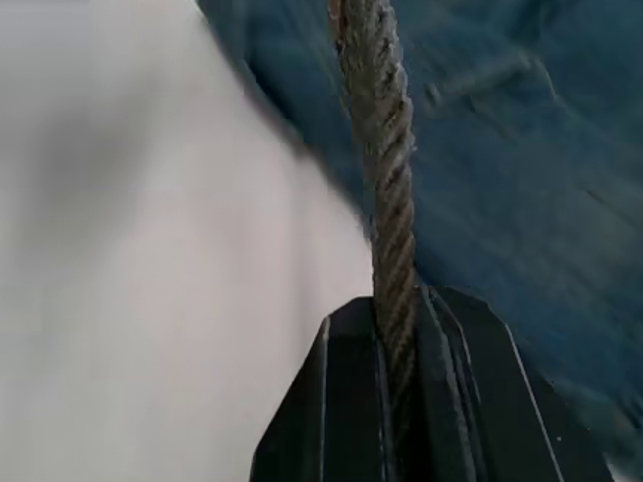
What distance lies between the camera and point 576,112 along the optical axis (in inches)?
10.96

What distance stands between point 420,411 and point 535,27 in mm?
306

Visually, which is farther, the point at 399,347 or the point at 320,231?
the point at 320,231

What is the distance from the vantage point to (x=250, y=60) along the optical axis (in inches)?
12.35

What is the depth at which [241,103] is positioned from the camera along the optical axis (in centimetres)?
30.2

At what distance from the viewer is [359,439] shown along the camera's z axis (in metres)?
0.06

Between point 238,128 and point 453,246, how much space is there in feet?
0.41

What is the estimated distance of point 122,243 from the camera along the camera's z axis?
0.26 metres

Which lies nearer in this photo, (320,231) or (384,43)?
(384,43)

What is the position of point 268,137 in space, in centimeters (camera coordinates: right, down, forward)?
(-2.5, -5.0, 28.5)

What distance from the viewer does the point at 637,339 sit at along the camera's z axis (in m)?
0.20

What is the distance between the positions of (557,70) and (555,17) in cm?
4.5

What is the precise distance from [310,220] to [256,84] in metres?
0.10

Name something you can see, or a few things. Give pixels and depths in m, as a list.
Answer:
- braid (378,113): 0.081 m

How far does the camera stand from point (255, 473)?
0.06 meters

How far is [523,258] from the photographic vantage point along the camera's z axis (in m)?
0.22

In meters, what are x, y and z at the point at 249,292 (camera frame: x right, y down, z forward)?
(-0.028, 0.021, 0.236)
